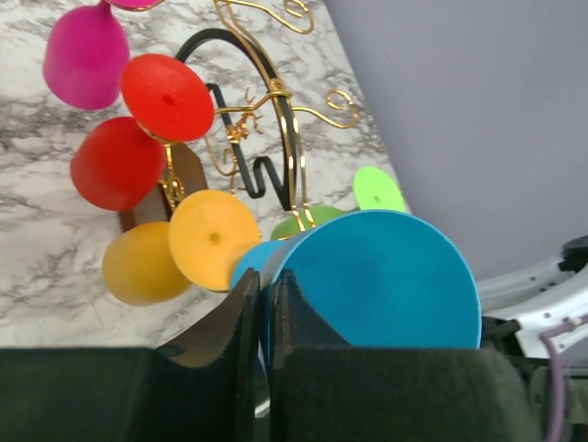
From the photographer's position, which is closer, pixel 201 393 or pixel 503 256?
pixel 201 393

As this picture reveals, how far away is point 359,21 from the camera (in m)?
0.971

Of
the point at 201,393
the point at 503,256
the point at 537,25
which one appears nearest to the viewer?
the point at 201,393

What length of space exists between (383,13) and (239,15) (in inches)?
14.22

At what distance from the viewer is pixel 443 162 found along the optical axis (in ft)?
2.917

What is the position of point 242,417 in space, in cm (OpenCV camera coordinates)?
(-0.9, 3.3, 6.4)

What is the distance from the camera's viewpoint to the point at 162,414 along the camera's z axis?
35mm

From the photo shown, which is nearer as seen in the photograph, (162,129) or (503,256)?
(162,129)

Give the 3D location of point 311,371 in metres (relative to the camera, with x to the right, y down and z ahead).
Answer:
(0.001, 0.012, 0.032)

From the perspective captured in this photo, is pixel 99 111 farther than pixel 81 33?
Yes

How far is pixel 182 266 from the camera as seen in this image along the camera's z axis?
26.5 cm

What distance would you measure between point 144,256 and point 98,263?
184mm

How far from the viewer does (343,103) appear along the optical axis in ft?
2.953

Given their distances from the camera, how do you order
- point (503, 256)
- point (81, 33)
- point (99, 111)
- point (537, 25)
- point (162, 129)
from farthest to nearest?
point (503, 256)
point (537, 25)
point (99, 111)
point (81, 33)
point (162, 129)

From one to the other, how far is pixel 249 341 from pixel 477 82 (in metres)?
0.879

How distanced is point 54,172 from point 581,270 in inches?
25.91

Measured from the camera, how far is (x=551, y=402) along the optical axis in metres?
0.297

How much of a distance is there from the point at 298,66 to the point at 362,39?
24.0cm

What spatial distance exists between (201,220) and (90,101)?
246 millimetres

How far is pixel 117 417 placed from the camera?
2.9 cm

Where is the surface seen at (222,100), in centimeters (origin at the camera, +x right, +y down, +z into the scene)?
(-7.8, -12.9, 41.9)

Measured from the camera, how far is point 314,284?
18.3cm

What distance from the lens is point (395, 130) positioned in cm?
95.7
